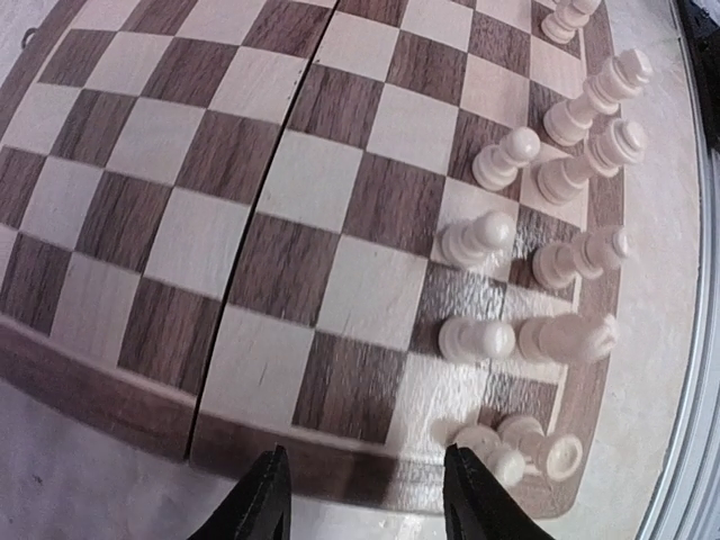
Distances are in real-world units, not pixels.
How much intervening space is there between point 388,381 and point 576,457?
0.062m

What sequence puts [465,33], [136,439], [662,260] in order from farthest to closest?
[662,260] → [465,33] → [136,439]

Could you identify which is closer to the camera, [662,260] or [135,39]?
[135,39]

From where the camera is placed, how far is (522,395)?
0.126 metres

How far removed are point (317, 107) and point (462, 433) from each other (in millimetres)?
121

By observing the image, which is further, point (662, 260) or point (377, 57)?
point (662, 260)

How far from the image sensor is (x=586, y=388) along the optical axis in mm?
130

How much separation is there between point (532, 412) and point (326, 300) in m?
0.082

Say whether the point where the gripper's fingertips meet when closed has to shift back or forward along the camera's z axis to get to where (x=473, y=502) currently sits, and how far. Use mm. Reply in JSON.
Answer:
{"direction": "back", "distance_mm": 23}

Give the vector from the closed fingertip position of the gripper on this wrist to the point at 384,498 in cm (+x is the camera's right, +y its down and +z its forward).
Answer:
(0.6, 2.3, 2.0)

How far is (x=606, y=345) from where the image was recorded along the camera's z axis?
93 mm

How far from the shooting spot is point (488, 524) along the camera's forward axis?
0.202 ft

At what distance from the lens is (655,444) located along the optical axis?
0.159 meters

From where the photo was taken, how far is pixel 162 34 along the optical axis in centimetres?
12.8

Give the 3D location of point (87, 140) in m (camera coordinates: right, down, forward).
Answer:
(-0.101, -0.048, 0.117)

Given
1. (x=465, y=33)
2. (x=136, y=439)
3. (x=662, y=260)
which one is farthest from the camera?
(x=662, y=260)

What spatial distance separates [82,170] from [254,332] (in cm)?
8.7

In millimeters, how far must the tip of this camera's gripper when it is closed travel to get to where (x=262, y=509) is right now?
32

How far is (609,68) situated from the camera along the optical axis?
102mm

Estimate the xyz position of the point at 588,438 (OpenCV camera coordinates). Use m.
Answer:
(0.088, 0.065, 0.127)

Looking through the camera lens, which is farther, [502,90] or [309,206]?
[502,90]

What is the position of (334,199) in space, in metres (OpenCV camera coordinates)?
(-0.009, -0.023, 0.126)

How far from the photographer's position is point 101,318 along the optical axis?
109 millimetres

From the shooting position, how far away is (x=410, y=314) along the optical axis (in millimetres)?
124

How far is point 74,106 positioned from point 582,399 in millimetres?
226

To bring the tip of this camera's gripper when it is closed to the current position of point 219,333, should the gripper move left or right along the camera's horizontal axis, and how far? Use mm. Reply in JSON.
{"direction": "left", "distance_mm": 44}

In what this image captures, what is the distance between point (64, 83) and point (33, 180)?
0.043 m
